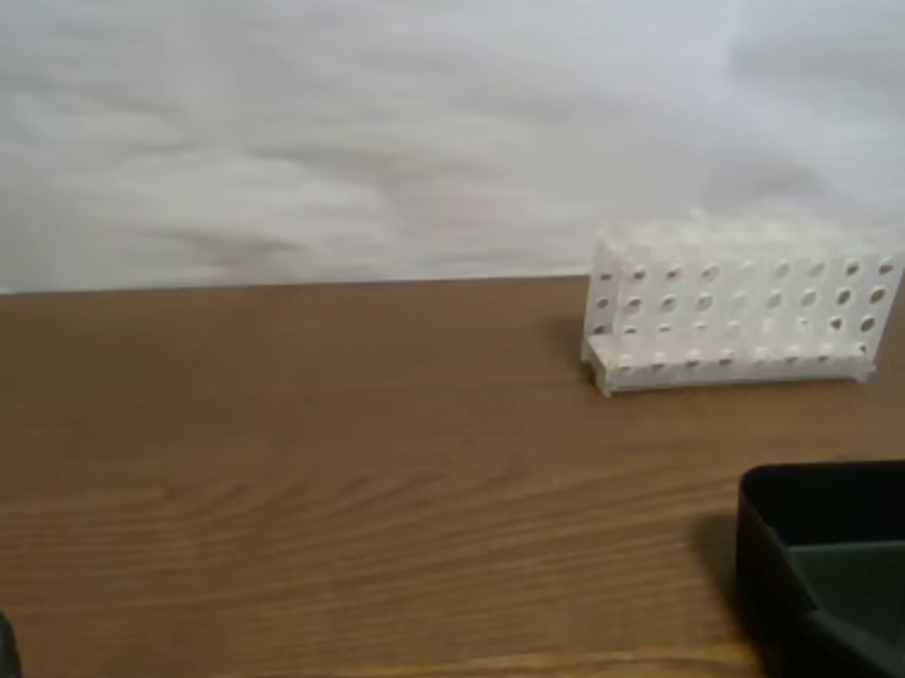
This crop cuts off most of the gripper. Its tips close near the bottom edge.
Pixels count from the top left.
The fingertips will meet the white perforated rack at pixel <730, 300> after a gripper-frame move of 18.8 cm right, 9.2 cm down and 36.7 cm forward.
